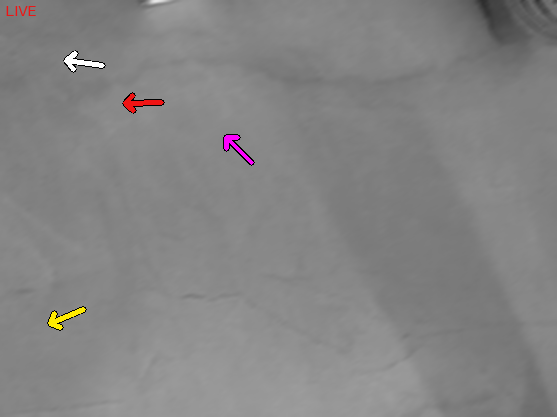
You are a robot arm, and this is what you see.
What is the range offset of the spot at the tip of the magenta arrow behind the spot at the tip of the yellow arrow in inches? 2.2
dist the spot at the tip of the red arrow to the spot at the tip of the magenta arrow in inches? 2.0
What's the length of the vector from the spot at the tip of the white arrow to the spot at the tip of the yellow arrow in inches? 4.7
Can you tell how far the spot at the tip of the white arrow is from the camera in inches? 14.2
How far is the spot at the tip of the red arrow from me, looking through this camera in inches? 14.4
